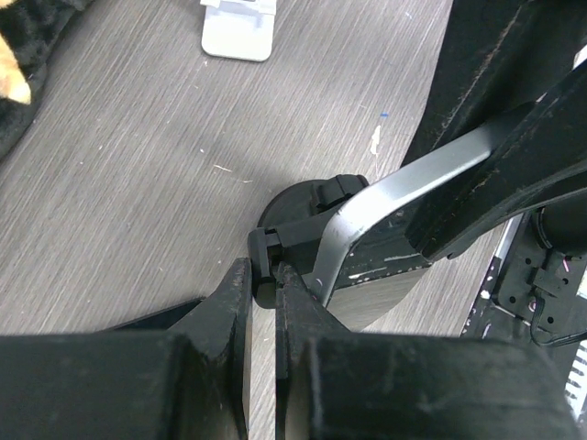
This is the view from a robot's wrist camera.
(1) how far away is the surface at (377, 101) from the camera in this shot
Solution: 39.7 cm
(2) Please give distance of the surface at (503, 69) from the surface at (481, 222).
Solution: 3.7 cm
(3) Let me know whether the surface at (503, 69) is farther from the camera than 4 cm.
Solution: yes
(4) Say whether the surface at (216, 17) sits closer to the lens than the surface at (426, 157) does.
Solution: no
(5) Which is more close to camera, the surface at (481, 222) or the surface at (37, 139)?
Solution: the surface at (481, 222)
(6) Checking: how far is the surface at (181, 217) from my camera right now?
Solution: 35.1 cm
